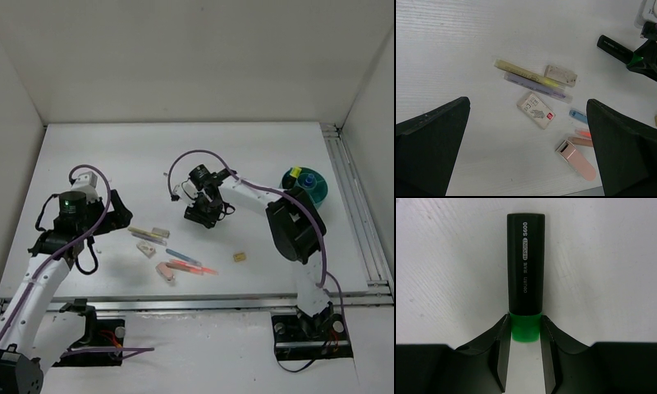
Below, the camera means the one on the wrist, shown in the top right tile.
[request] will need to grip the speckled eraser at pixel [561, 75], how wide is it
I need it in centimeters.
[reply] ~2 centimeters.
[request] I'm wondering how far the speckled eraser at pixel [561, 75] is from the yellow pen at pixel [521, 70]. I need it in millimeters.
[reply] ~66 millimeters.
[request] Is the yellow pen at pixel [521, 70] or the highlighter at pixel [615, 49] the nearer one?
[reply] The yellow pen.
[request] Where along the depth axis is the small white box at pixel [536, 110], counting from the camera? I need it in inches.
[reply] ~11 inches.
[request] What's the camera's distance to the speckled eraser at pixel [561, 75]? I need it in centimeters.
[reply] ~31 centimeters.
